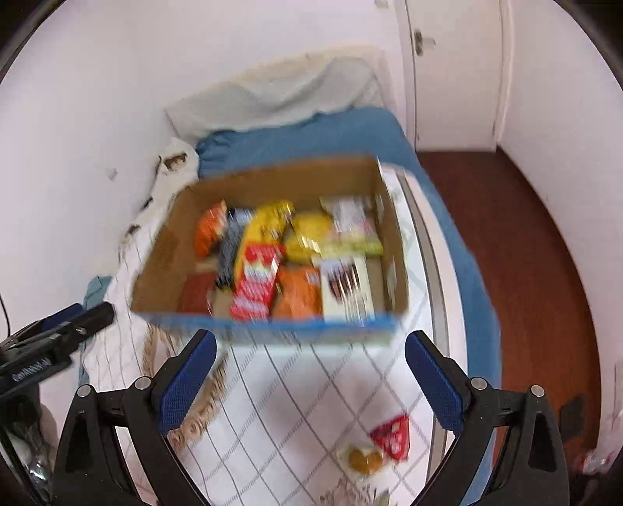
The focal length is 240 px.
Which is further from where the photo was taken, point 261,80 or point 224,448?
point 261,80

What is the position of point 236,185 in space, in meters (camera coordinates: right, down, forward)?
(-0.118, -0.123, 0.363)

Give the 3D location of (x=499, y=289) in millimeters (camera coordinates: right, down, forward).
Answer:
(989, 141, 967)

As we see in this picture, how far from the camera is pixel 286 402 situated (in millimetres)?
269

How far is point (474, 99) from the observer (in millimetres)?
1134

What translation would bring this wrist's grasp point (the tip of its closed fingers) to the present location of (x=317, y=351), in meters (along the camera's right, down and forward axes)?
(0.008, 0.077, 0.162)

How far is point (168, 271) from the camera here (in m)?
0.323

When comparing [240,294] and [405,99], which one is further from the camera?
[405,99]

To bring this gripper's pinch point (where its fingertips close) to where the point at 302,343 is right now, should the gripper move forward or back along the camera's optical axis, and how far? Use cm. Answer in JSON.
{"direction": "forward", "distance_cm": 15.6}

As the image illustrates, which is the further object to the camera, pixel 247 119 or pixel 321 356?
pixel 247 119

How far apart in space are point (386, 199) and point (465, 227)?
1240 mm

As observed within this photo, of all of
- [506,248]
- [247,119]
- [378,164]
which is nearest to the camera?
[378,164]

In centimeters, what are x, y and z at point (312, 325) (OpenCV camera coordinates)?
(0.2, 5.8, 21.3)

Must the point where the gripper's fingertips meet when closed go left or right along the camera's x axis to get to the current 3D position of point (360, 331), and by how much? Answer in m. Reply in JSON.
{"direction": "right", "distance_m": 0.047}

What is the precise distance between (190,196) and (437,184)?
1.548m

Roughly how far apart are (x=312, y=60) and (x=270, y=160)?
0.704 meters

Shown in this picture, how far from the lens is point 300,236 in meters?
0.343

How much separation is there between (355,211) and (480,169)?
68.92 inches

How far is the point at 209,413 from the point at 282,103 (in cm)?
154.7

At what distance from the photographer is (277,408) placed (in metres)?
0.268

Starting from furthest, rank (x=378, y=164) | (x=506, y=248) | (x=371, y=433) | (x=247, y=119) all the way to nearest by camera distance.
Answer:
(x=247, y=119) → (x=506, y=248) → (x=378, y=164) → (x=371, y=433)

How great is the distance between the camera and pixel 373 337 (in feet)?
0.821

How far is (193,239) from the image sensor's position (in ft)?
1.262

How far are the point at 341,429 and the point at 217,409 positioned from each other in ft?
0.585

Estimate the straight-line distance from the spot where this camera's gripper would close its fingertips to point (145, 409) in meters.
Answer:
0.095

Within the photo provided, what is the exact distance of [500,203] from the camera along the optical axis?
121.6 centimetres

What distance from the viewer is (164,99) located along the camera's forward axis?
3.707 ft
